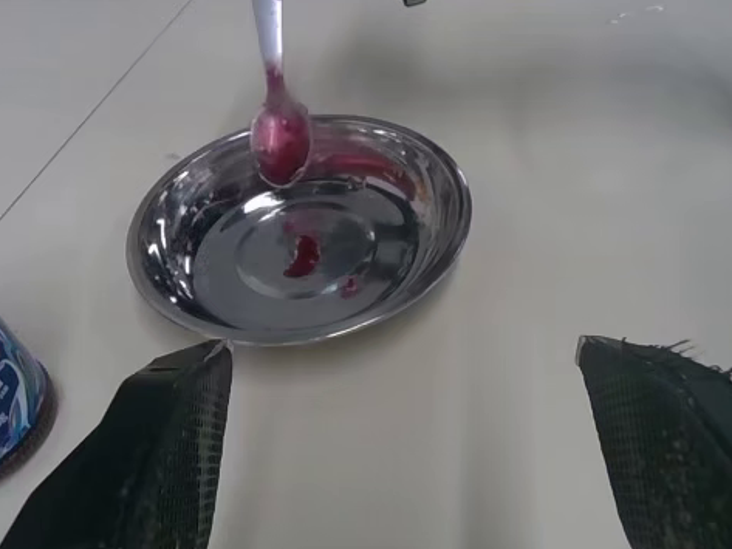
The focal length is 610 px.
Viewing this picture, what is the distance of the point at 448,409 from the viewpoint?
0.684 ft

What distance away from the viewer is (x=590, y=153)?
30.3cm

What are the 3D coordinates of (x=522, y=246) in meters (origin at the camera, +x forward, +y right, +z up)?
(0.262, 0.066, 0.011)

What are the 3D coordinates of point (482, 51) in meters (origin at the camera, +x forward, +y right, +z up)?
(0.383, 0.071, 0.136)

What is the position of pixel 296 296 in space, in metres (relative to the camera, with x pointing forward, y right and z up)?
(0.250, -0.029, -0.010)

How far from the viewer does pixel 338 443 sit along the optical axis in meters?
0.20

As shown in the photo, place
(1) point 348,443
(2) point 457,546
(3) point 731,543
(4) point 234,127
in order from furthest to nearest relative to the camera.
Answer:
(4) point 234,127 → (1) point 348,443 → (2) point 457,546 → (3) point 731,543

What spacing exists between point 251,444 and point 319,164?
14.1 cm

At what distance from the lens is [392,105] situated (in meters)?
0.35

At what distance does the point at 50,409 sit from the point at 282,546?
0.11 m

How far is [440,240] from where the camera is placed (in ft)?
0.81

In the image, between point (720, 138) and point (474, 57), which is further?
point (474, 57)

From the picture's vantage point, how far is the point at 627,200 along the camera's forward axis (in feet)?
0.91

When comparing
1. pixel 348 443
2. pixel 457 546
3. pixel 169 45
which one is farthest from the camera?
pixel 169 45

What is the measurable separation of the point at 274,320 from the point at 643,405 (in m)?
0.18

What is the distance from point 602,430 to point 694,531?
0.085ft

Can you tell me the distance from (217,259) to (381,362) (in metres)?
0.09

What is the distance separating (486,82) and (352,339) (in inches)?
7.77

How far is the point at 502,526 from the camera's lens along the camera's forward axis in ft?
0.58

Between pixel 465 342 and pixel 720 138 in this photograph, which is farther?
pixel 720 138

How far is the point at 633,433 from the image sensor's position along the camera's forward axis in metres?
0.08

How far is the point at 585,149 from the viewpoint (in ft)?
1.00
